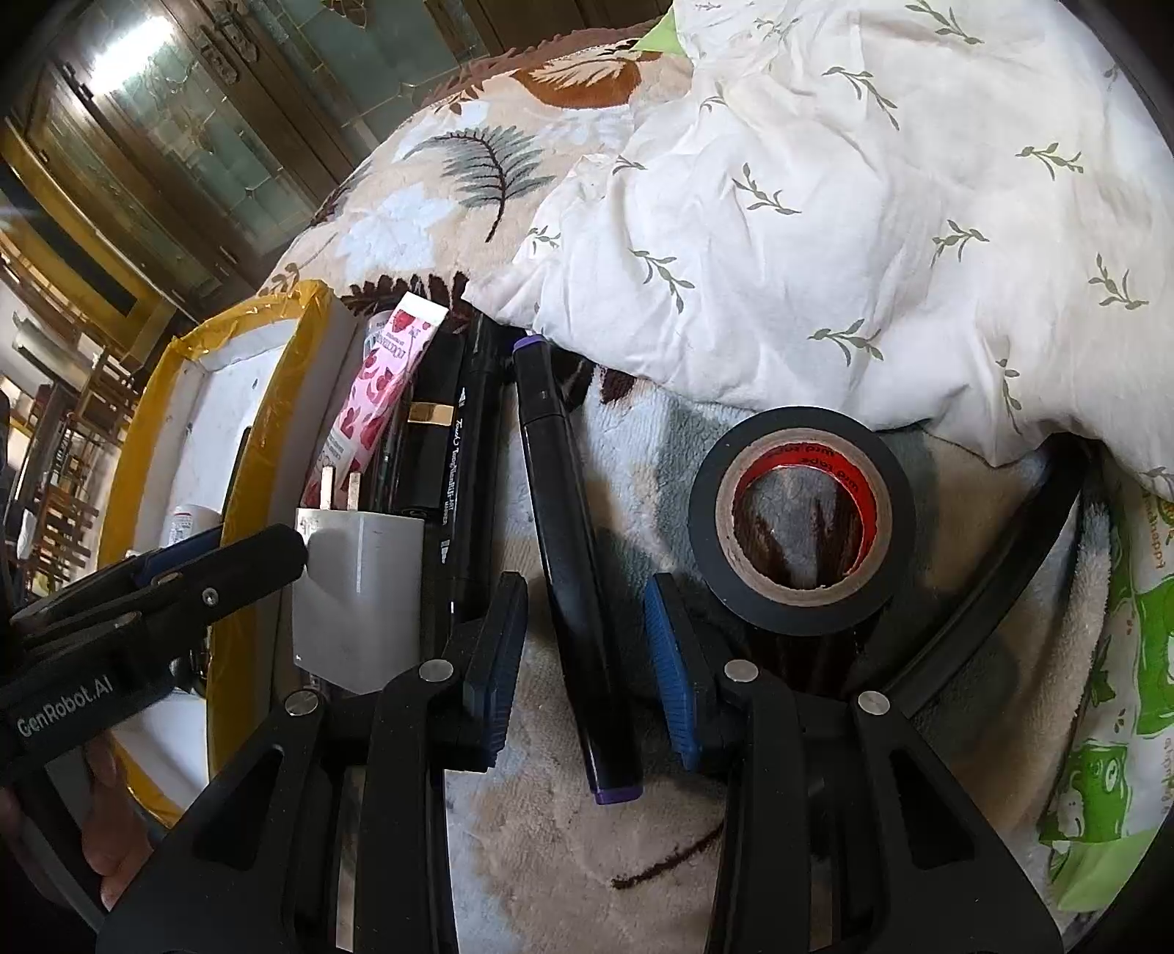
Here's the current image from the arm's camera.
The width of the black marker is 0.013 m.
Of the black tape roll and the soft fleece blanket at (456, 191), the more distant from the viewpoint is the soft fleece blanket.
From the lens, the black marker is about 0.119 m away.
